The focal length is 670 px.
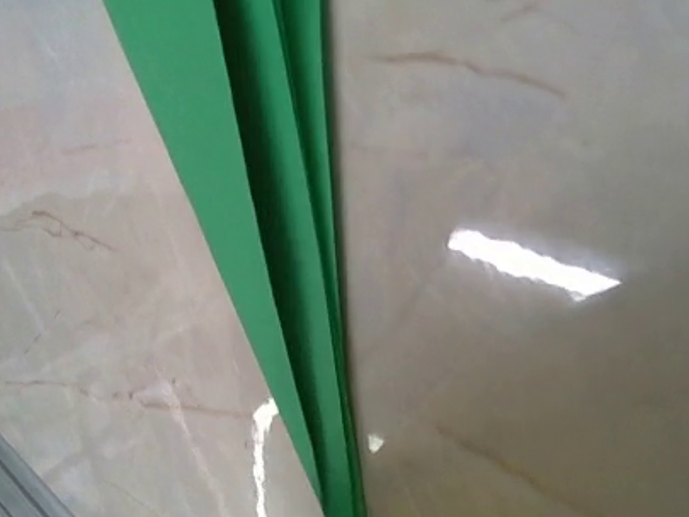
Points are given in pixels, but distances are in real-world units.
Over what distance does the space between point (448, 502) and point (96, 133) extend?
79 mm

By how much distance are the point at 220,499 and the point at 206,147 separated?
0.218 ft

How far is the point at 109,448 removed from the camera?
0.145m

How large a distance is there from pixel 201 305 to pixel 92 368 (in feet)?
0.170

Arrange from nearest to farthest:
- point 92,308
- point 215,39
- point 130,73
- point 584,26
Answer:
point 584,26
point 215,39
point 130,73
point 92,308

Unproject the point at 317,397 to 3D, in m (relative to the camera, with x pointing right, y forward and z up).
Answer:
(-0.003, 0.081, -0.017)

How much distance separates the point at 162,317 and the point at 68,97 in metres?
0.040

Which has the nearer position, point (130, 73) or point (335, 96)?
point (335, 96)

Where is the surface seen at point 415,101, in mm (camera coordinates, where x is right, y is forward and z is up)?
(7, 65, 15)

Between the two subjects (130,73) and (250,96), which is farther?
(130,73)

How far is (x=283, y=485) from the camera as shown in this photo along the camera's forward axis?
0.100 metres

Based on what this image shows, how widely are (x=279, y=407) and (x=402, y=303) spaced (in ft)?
0.081

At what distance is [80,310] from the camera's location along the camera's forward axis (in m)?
0.134

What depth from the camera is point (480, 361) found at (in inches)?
2.68

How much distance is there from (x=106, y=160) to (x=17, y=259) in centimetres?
5.8

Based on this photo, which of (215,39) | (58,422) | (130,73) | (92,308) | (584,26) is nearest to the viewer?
(584,26)

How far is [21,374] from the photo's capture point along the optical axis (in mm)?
174

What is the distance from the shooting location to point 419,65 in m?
0.064

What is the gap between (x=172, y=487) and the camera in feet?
0.420

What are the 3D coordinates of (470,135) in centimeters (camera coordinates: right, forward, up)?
(1.1, 6.2, 1.1)

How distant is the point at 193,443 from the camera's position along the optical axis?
116 mm

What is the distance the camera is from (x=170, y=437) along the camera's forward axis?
4.79 inches

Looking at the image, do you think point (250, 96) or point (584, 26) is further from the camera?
point (250, 96)
